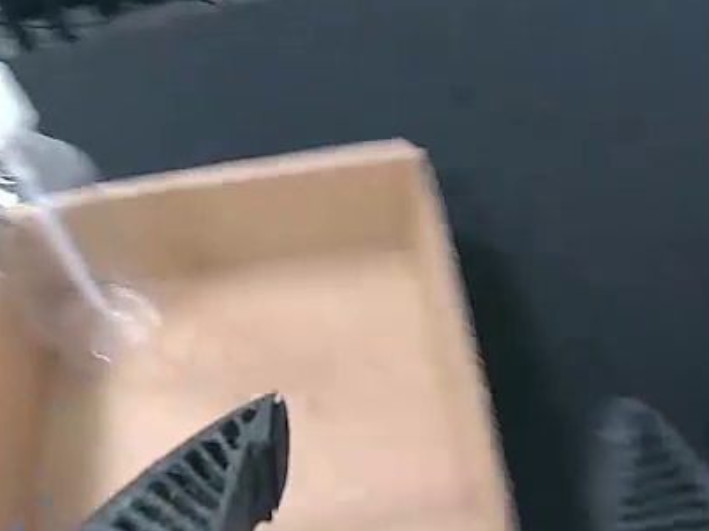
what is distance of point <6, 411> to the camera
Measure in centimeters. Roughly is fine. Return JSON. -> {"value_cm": 26}
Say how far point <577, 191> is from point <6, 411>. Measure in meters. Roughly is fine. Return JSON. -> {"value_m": 0.22}
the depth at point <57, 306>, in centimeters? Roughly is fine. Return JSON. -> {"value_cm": 29}
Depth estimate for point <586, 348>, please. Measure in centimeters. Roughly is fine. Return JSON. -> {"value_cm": 27}
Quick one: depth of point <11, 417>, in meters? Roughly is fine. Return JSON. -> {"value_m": 0.26}
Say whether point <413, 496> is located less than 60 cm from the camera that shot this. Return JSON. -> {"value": true}
